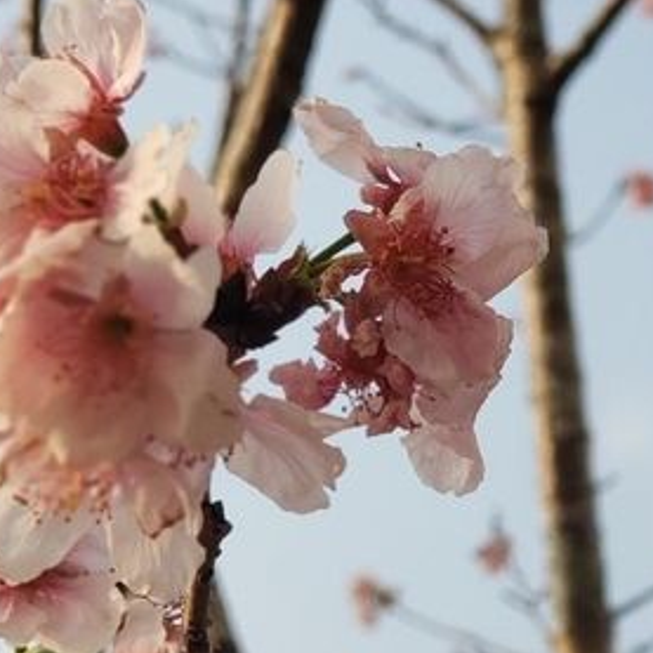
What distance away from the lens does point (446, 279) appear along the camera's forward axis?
3.06 feet

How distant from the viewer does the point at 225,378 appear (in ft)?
2.52

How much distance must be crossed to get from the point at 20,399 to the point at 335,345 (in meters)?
0.22

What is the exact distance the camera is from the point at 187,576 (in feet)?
2.99

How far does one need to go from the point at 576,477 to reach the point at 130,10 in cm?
227

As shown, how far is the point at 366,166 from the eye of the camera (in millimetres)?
979

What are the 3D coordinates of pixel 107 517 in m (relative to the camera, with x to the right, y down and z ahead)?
(-0.12, 0.10, 0.90)

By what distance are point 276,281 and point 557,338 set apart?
235 centimetres

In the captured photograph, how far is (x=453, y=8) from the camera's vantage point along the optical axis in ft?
11.8

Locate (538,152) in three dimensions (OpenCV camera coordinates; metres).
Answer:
(0.42, -0.34, 3.24)

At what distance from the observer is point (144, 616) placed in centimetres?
102

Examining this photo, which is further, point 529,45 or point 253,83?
point 529,45

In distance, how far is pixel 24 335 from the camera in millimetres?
748

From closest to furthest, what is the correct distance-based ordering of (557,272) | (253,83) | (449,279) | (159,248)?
(159,248), (449,279), (253,83), (557,272)

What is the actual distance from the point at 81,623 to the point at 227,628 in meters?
1.93

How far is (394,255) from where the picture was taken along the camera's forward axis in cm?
92

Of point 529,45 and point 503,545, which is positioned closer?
point 529,45

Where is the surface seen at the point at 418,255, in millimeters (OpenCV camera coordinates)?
(51, -40, 927)

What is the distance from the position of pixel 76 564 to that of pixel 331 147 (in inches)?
11.5

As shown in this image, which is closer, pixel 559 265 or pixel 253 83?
pixel 253 83

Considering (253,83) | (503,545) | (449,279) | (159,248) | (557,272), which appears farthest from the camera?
(503,545)

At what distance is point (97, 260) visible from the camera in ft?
2.44

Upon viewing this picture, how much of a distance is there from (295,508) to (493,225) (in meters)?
0.20
